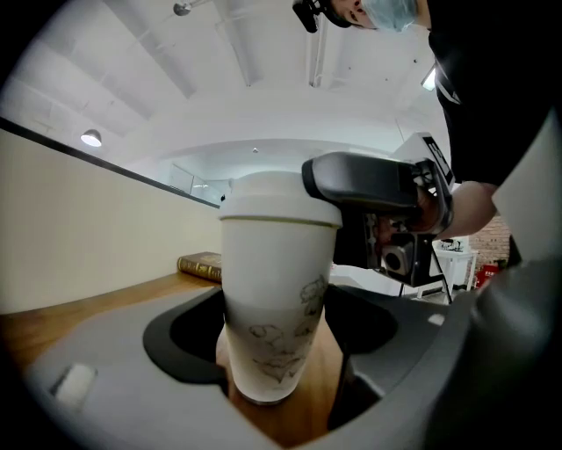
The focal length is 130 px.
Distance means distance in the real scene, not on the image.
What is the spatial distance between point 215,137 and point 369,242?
2.419 meters

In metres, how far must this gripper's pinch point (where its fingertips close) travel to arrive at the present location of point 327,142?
2.022

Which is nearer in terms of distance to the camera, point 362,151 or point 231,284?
point 231,284

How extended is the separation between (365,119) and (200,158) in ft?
13.686

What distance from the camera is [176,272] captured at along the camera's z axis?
36.3cm

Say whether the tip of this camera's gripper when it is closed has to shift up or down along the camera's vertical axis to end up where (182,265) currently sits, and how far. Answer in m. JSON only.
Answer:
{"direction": "down", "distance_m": 0.088}

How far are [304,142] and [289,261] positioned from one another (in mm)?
2034

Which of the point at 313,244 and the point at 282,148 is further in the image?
the point at 282,148

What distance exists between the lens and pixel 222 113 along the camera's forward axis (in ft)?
5.933

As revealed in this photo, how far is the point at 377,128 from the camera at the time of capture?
1.526 m

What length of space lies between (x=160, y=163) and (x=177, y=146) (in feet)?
2.898

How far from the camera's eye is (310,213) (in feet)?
0.203

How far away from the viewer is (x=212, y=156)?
368.9 cm

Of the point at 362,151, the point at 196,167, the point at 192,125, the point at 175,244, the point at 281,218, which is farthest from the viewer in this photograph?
the point at 196,167

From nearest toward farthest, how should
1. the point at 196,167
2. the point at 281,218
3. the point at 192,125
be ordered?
the point at 281,218, the point at 192,125, the point at 196,167

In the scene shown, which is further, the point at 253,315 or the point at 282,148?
the point at 282,148

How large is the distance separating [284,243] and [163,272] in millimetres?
454

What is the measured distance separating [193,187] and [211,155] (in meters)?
1.196

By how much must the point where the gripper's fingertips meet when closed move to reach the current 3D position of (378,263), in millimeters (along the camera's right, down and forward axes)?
(106, -7, 17)

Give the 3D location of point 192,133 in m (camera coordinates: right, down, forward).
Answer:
(-1.530, -1.603, 1.851)

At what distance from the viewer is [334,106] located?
5.321 feet

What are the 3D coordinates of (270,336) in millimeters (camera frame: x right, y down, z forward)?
(-5, 67, 64)

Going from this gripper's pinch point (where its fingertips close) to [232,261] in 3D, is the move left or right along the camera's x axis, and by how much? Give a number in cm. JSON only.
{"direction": "left", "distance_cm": 3.3}

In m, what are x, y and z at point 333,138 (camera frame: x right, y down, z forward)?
(0.760, -1.177, 1.586)

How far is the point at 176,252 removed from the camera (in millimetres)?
374

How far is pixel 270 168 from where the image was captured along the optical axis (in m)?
3.616

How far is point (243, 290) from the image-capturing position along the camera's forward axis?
2.59 inches
